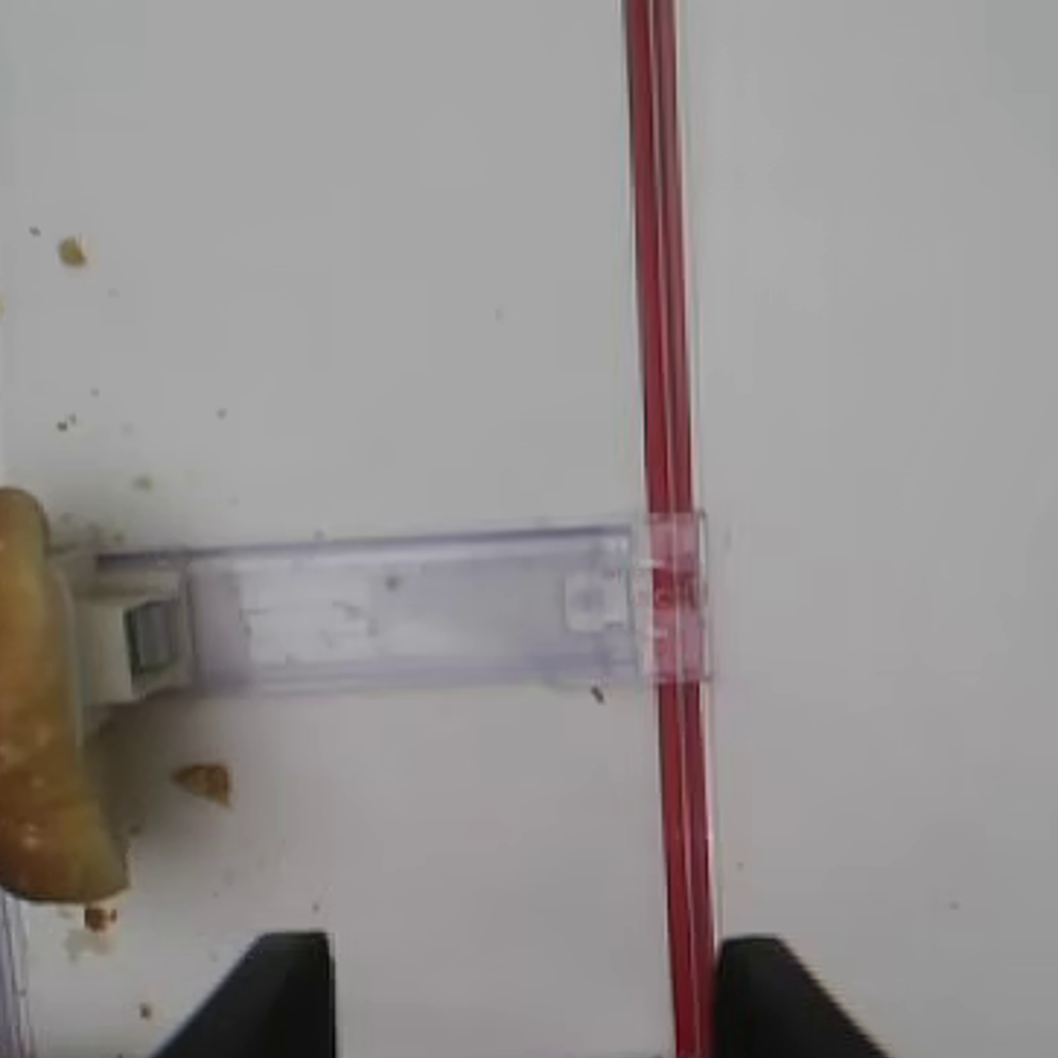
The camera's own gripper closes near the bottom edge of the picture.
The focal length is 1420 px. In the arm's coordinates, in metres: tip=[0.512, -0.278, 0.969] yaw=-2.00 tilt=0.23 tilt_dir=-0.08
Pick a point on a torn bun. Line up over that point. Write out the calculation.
Torn bun: pixel (10, 698)
Spot straight below the gripper: (590, 659)
Gap right in the picture ≈ -0.098 m
Gap up in the picture ≈ 0.003 m
Picture right, in the arm's axes = (cos(yaw), sin(yaw)) = (cos(-2.00), sin(-2.00)) = (-0.416, -0.909)
Picture up, in the arm's axes = (-sin(yaw), cos(yaw)) = (0.909, -0.416)
Move = gap right × picture right + gap up × picture up = -0.098 × (-0.416, -0.909) + 0.003 × (0.909, -0.416) = (0.043, 0.088) m
New position = tip + move = (0.512, -0.278) + (0.043, 0.088) = (0.555, -0.190) m
Length of the move = √(0.043² + 0.088²) = 0.098 m
Already lined up (within 0.02 m)? 0.098 ≥ 0.02, so no
